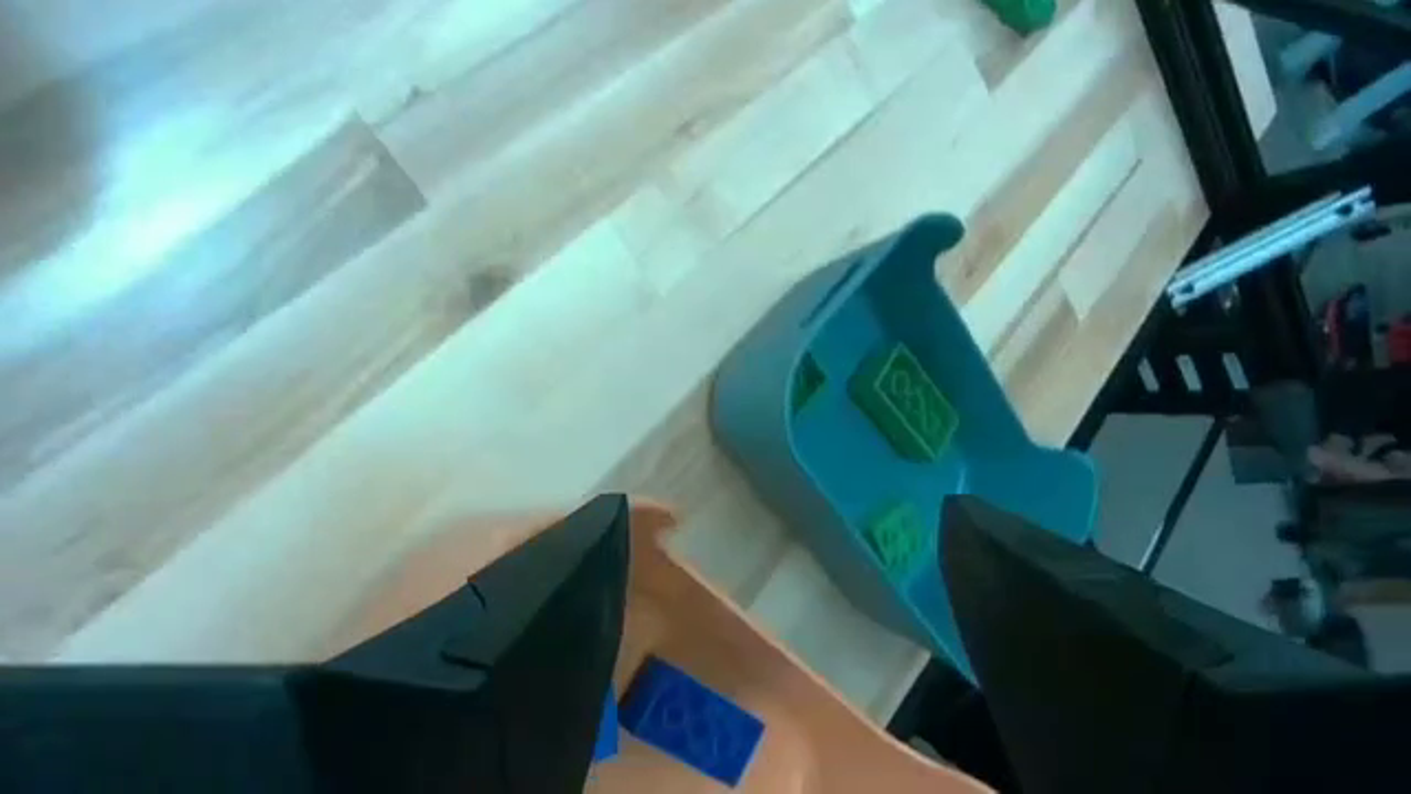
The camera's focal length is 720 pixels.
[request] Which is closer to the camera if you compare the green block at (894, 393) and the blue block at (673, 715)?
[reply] The blue block
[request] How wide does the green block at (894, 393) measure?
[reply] 4.0 cm
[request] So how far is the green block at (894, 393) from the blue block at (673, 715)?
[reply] 19.4 cm
